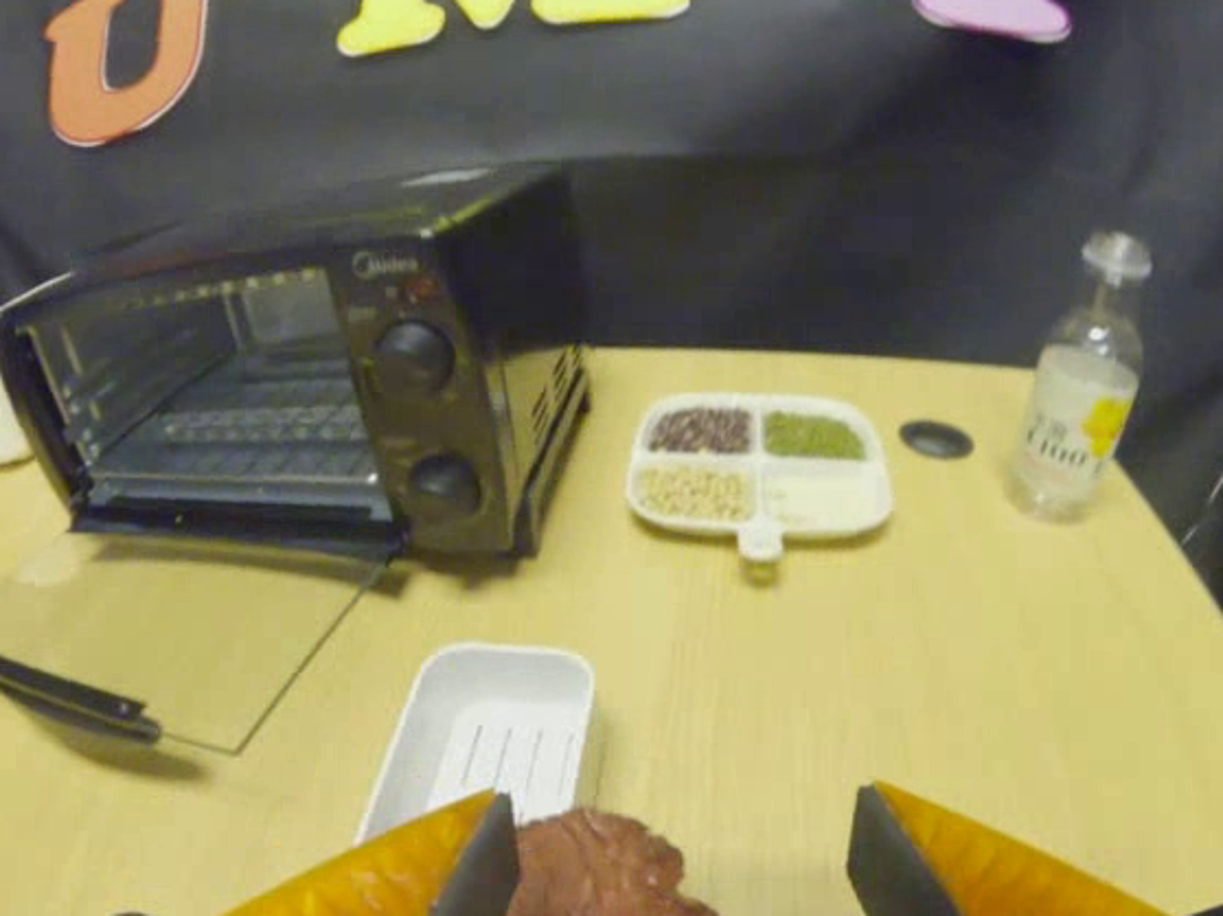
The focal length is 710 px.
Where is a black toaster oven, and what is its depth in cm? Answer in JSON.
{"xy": [301, 375], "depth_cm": 48.2}
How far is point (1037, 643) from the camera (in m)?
0.322
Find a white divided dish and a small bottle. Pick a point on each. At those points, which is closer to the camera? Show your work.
White divided dish: pixel (768, 496), depth ≈ 40.0 cm
Small bottle: pixel (1090, 364), depth ≈ 33.3 cm
Comparison: 33.3 < 40.0
Closer to the camera: small bottle
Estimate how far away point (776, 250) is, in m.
0.624
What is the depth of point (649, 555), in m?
0.386
